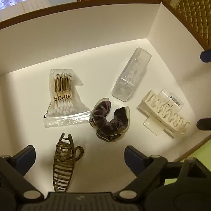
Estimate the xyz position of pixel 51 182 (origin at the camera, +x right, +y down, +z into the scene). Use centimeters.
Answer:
(-7.5, 11.2, 20.9)

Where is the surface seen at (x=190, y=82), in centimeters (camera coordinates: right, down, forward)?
(16.8, -4.4, 28.6)

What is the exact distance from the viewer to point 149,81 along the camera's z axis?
1.017ft

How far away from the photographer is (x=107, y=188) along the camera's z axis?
22.0 centimetres

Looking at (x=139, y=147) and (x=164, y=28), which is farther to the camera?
(x=164, y=28)

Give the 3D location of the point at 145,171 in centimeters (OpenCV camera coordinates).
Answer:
(2.3, 3.5, 8.3)

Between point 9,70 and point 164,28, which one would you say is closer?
point 9,70

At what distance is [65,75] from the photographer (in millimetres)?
248

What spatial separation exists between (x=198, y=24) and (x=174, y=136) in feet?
2.327

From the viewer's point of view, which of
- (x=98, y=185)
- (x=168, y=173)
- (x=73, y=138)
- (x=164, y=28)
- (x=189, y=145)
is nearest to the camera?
(x=168, y=173)

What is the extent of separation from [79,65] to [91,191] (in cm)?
21.8

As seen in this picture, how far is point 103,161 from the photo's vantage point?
0.235 m

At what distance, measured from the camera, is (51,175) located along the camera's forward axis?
0.213 meters

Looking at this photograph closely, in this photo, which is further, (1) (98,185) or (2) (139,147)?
(2) (139,147)

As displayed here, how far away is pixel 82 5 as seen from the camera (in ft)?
0.705

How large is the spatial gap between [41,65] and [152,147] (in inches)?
9.67

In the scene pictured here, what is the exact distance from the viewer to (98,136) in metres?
0.248

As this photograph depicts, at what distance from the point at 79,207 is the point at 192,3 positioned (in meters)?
0.905

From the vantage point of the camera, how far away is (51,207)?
0.164ft

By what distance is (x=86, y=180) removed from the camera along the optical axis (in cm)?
21.9

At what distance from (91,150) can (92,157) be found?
0.011 m

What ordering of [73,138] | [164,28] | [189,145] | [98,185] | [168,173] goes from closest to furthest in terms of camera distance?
1. [168,173]
2. [98,185]
3. [73,138]
4. [189,145]
5. [164,28]

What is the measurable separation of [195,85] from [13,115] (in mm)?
329
